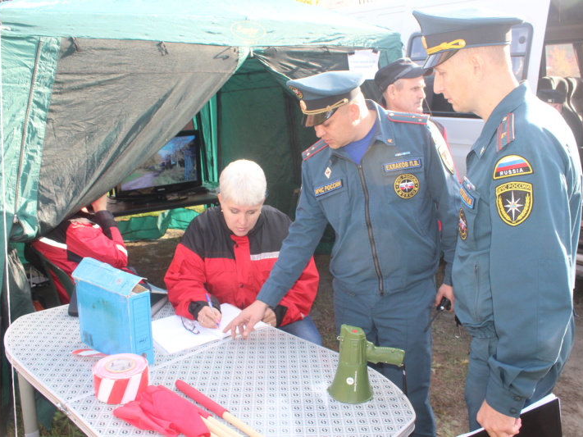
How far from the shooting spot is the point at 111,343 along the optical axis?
5.42 feet

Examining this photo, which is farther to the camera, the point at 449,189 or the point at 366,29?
the point at 366,29

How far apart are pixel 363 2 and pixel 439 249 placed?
6326 mm

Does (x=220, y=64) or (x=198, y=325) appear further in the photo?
(x=220, y=64)

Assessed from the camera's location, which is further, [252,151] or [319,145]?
[252,151]

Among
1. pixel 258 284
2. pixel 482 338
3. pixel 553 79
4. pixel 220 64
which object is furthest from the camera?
pixel 553 79

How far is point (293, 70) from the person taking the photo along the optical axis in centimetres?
346

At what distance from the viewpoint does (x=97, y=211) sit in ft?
10.5

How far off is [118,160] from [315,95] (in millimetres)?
1534

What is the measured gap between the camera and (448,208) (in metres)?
1.96

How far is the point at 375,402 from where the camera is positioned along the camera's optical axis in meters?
1.43

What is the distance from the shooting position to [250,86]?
16.6 ft

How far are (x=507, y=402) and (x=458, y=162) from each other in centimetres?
332

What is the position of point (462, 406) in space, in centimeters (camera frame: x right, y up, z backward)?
(91, -100, -276)

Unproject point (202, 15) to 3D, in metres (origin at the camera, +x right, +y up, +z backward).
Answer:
(-0.55, 1.25, -3.23)

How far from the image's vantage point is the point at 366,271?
2.00 meters

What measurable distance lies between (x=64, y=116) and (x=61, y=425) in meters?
1.57

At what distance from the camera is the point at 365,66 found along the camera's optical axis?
380 cm

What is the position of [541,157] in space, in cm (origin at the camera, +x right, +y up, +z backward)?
(54, 13, -112)

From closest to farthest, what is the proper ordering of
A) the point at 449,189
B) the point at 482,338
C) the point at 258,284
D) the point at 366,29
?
the point at 482,338 → the point at 449,189 → the point at 258,284 → the point at 366,29

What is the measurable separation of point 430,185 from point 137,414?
129 cm

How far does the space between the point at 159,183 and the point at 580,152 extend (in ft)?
13.2

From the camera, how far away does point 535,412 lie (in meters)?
1.27
